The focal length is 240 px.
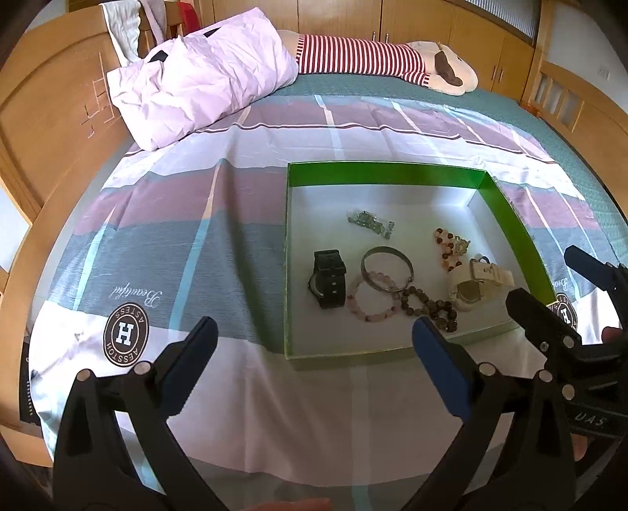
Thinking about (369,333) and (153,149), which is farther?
(153,149)

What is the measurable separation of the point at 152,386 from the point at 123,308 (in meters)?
0.25

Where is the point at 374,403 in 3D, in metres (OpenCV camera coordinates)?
(0.053, 0.136, 0.179)

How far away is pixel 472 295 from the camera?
8.55 inches

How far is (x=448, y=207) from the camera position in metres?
0.31

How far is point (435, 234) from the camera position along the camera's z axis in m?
0.28

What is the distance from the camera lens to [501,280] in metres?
0.18

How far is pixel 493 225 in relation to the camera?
0.849ft

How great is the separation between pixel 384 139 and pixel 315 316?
0.37 m

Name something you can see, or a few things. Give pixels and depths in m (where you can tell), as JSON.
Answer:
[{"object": "wooden headboard", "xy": [42, 117]}, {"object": "pink pillow", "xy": [200, 74], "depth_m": 0.399}, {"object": "pale green bead string", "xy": [371, 219]}, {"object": "pink bead bracelet", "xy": [369, 300]}, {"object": "striped plush toy", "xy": [376, 59], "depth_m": 0.687}, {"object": "cream watch", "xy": [476, 281]}]

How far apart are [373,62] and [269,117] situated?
571 millimetres

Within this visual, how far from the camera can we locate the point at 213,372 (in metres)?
0.19

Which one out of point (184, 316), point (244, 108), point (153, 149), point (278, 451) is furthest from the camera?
point (244, 108)

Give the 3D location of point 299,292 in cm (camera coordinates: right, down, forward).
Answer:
(-1.5, 4.2, 24.4)

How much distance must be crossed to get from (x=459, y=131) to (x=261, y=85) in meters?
0.53

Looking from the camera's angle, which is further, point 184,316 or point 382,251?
point 382,251

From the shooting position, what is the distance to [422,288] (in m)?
0.24

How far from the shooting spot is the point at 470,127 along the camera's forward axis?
502 millimetres
